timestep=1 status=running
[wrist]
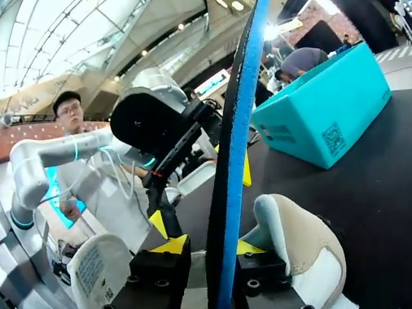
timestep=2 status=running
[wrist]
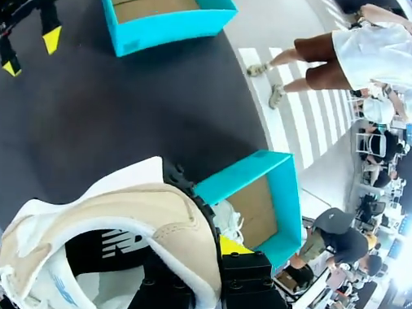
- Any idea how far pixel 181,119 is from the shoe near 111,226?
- Approx. 0.39 metres.
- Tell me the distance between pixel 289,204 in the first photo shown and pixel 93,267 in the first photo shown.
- Approx. 0.14 metres.
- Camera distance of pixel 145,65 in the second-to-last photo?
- Approx. 5.52 metres.
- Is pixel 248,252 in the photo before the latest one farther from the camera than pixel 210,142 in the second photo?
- No.
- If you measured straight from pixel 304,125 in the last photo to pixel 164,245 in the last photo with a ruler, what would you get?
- Approx. 2.10 metres.
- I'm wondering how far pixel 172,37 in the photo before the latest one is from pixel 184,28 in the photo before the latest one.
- Approx. 0.56 metres.
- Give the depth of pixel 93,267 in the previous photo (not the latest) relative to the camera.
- Approx. 0.08 metres.
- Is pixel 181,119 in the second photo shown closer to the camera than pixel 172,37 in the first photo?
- Yes.
